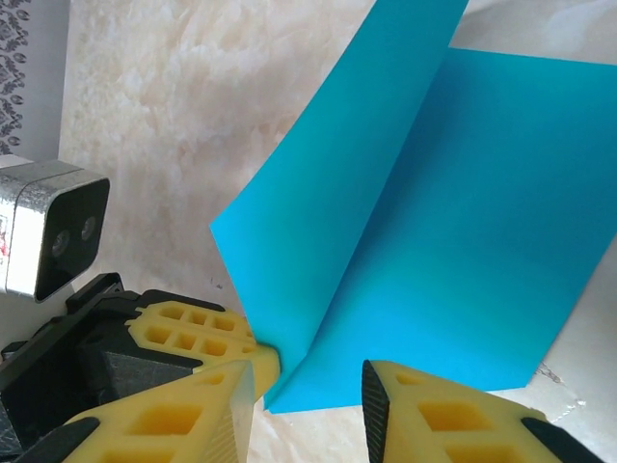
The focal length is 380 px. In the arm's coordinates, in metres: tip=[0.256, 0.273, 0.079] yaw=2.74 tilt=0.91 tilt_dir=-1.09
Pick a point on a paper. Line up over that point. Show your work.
Paper: pixel (464, 275)
Spot straight below the gripper: (438, 339)
Error right in the picture ≈ 0.010 m
Error up in the picture ≈ 0.024 m
Picture right, in the arm's axes = (cos(yaw), sin(yaw)) = (cos(2.74), sin(2.74)) = (-0.920, 0.391)
Picture up, in the arm's axes = (-sin(yaw), cos(yaw)) = (-0.391, -0.920)
Move = error right × picture right + error up × picture up = 0.010 × (-0.920, 0.391) + 0.024 × (-0.391, -0.920) = (-0.019, -0.018) m
Target = tip + move = (0.256, 0.273) + (-0.019, -0.018) = (0.237, 0.255) m
Distance to move = √((-0.019)² + (-0.018)²) = 0.026 m
Already lined up (within 0.02 m)? 0.026 ≥ 0.02, so no
